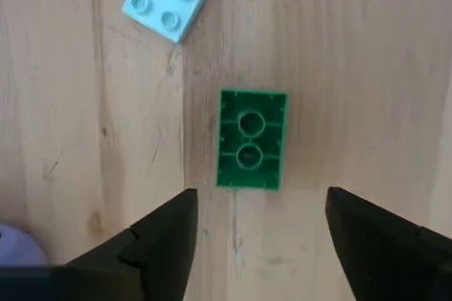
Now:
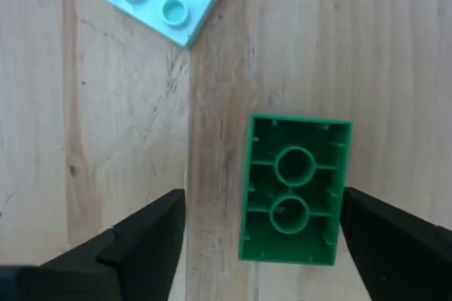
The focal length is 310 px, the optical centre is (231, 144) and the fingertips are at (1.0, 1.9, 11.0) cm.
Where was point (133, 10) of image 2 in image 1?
[141, 19]
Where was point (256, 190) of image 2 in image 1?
[225, 140]
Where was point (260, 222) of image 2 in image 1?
[230, 162]
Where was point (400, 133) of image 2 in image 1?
[335, 98]
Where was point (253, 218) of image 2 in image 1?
[224, 160]
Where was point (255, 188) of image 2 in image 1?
[225, 139]
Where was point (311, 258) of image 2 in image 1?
[265, 184]
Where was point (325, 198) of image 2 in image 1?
[273, 145]
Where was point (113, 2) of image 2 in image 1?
[128, 14]
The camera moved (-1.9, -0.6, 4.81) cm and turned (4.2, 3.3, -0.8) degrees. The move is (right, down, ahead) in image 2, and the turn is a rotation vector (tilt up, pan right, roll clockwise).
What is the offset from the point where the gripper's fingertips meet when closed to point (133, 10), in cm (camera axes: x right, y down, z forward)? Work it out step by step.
Match in image 1: (141, 19)
Lens distortion: small
Corrected for the turn = (141, 19) rotated by (-4.2, -3.3, 0.8) degrees = (126, 41)
Parallax in y = 41 - 10 = 31 px
Pixels from centre = 41 - 144 = -103 px
Depth = (focal length · move down - pixels from centre · move ahead) / parallax = (310 · (-0.6) - (-103) · 4.81) / 31 = (-186 - (-495.43)) / 31 = 309.43 / 31 = 10.0 cm
Right of the camera = (x - centre x) · depth / focal length = (133 - 231) · 10.0 / 310 = -3.2 cm
Down from the camera = (y - centre y) · depth / focal length = (10 - 144) · 10.0 / 310 = -4.3 cm
Offset = (right, down, depth) - fingertips = (-3.2, -4.3, 10.0) - (1.0, 1.9, 11.0) = (-4.2, -6.2, -1.0) cm
Would the fingertips close on that exact spot? no
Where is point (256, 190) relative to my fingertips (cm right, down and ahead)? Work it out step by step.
Match in image 1: (225, 140)
Lens distortion: small
Corrected for the turn = (225, 140) rotated by (-4.2, -3.3, 0.8) degrees = (207, 163)
Parallax in x = 207 - 256 = -49 px
Pixels from centre = 207 - 231 = -24 px
Depth = (focal length · move right - pixels from centre · move ahead) / parallax = (310 · (-1.9) - (-24) · 4.81) / (-49) = (-589 - (-115.44)) / (-49) = -473.56 / (-49) = 9.7 cm
Right of the camera = (x - centre x) · depth / focal length = (256 - 231) · 9.7 / 310 = 0.8 cm
Down from the camera = (y - centre y) · depth / focal length = (190 - 144) · 9.7 / 310 = 1.4 cm
Offset = (right, down, depth) - fingertips = (0.8, 1.4, 9.7) - (1.0, 1.9, 11.0) = (-0.2, -0.5, -1.3) cm
Would the fingertips close on that exact spot? yes
